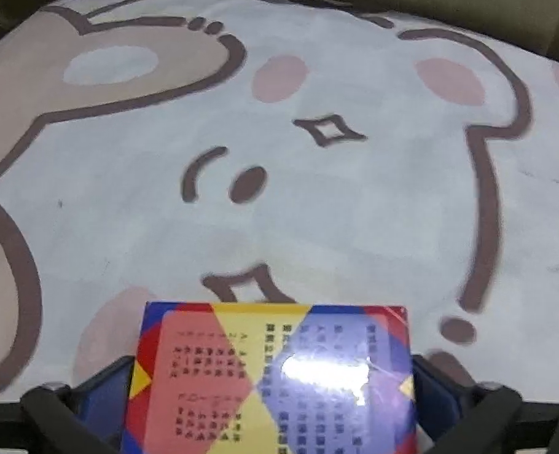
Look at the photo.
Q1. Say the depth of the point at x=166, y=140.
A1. Roughly 223 millimeters from the viewpoint.

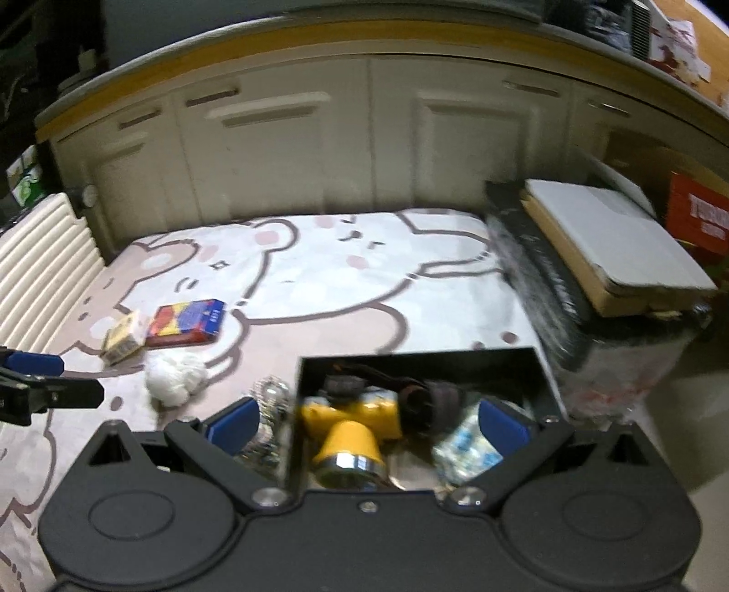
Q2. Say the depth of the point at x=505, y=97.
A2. Roughly 434 millimeters from the viewpoint.

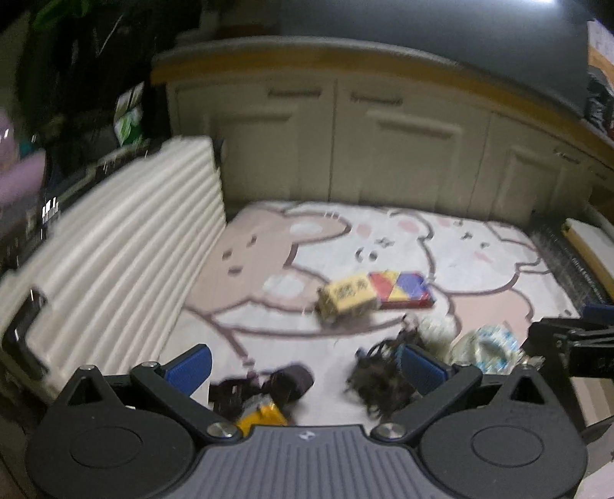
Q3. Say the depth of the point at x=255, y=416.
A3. Roughly 235 millimeters from the viewpoint.

